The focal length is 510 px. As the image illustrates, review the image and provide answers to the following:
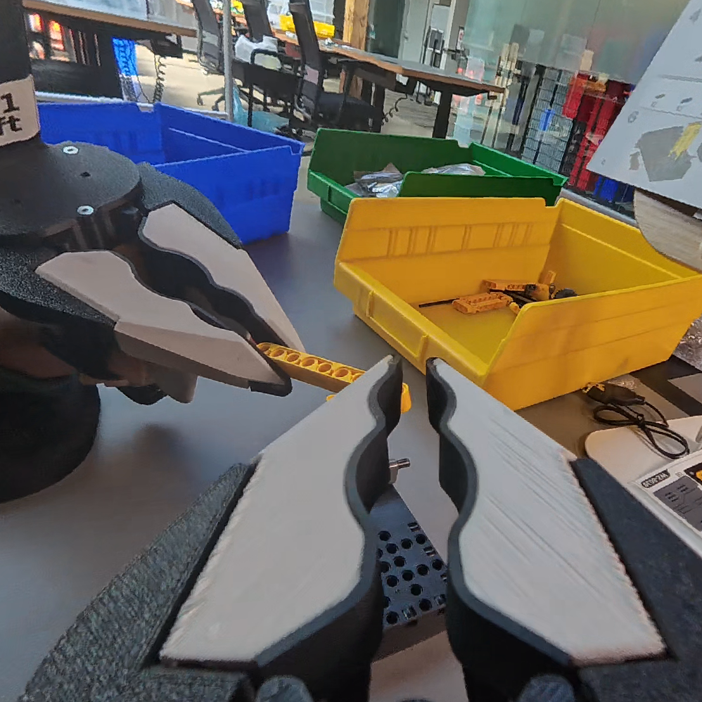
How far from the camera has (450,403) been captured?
0.371ft

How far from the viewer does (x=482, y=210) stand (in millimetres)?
530

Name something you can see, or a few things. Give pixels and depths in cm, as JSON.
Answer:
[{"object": "black perforated block", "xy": [406, 562], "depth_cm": 22.5}]

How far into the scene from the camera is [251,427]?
1.115 feet

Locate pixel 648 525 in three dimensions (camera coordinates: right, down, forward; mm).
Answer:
(48, 28, 73)

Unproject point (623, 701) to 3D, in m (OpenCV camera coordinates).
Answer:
(0.032, 0.040, 0.050)

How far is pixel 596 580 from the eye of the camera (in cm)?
6.5

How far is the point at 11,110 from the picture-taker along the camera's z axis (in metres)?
0.239

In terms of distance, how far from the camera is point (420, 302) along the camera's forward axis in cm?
53.1

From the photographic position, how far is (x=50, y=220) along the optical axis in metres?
0.227

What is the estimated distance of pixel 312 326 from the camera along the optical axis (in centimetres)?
47.1
